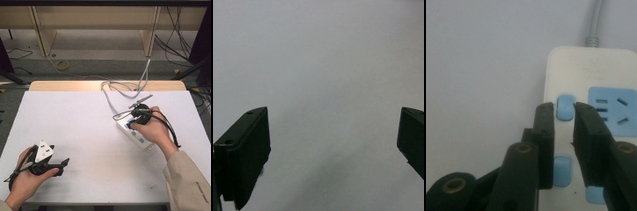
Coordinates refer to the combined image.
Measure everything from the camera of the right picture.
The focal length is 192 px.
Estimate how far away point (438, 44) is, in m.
0.19
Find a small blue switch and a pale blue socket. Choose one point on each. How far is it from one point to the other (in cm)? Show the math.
Small blue switch: pixel (565, 109), depth ≈ 13.3 cm
Pale blue socket: pixel (613, 112), depth ≈ 13.1 cm
Gap across the image ≈ 3.3 cm
Depth gap = 13.3 − 13.1 = 0.2 cm
Distance = √(gap across the image² + depth gap²) = √(3.3² + 0.2²) = 3.3 cm
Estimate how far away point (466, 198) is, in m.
0.05
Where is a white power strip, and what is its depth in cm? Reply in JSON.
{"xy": [594, 66], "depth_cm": 14.2}
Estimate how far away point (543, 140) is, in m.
0.07
